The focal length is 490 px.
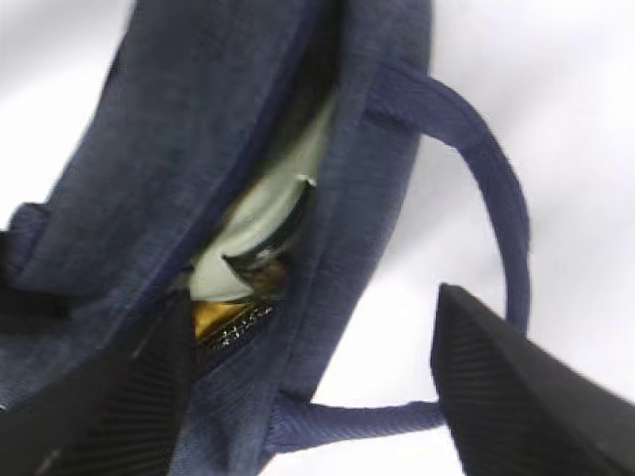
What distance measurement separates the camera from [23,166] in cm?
34.5

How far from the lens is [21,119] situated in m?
0.348

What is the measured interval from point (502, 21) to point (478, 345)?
0.911 ft

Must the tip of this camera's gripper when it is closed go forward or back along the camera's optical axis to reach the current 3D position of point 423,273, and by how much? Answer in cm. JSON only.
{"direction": "forward", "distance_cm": 18.5}

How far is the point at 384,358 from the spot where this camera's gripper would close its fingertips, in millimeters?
201

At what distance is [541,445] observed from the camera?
70 mm

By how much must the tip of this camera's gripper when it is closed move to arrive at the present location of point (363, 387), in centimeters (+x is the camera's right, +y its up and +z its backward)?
(2.9, -8.0, -18.6)

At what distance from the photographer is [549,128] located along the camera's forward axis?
0.315m

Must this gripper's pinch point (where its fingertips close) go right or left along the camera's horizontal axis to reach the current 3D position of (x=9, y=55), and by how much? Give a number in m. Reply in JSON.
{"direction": "left", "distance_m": 0.221}

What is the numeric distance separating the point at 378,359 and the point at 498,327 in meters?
0.222

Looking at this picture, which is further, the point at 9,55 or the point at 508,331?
the point at 9,55

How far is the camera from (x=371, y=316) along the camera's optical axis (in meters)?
0.311

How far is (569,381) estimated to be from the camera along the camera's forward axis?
7.9 cm

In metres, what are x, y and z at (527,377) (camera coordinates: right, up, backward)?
(0.033, -0.025, -0.079)

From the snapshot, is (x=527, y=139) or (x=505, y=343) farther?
(x=527, y=139)

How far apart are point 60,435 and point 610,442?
7.0cm

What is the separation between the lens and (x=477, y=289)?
0.990ft

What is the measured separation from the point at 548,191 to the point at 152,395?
290 millimetres

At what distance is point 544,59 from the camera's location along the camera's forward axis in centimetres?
31.0

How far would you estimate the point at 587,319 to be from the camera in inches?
11.97

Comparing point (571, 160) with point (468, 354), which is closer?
point (468, 354)

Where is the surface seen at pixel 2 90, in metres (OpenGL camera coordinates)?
(-0.226, 0.092, -0.349)

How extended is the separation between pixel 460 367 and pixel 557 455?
0.037m

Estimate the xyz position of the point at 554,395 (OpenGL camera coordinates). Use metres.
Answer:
(0.035, -0.027, -0.074)
